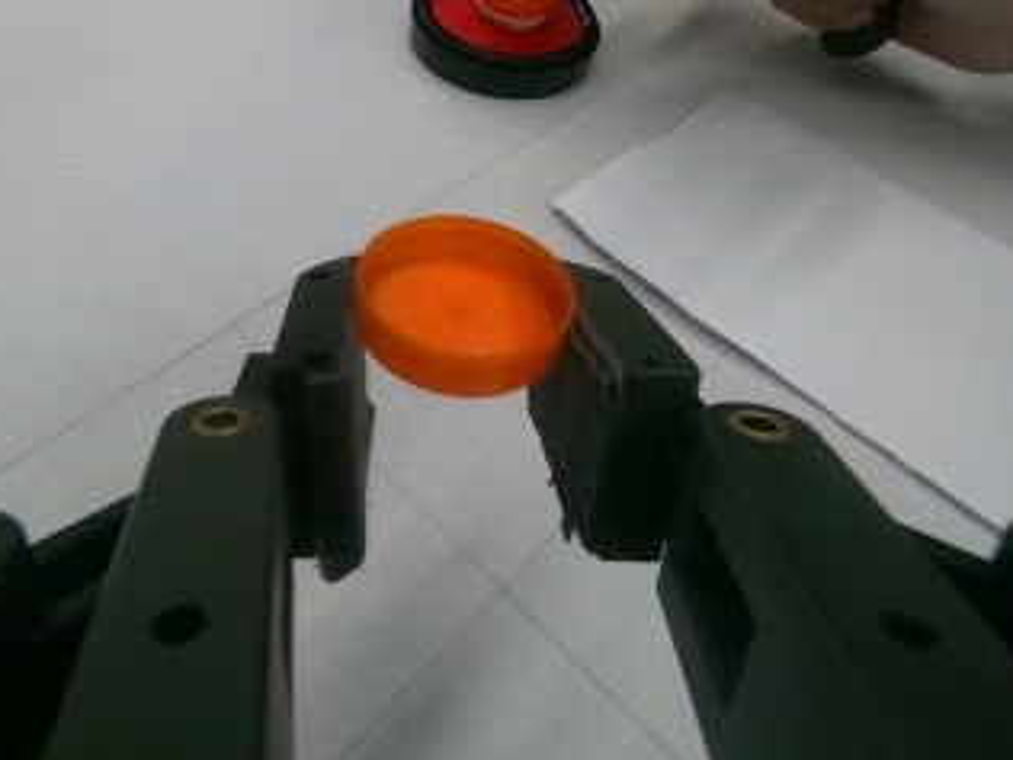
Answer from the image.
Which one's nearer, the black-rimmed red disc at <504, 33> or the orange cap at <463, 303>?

orange cap

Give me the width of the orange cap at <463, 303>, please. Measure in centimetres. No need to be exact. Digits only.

3

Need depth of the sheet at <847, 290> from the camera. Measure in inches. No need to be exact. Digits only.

8

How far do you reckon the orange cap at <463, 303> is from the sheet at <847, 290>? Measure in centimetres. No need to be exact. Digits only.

16

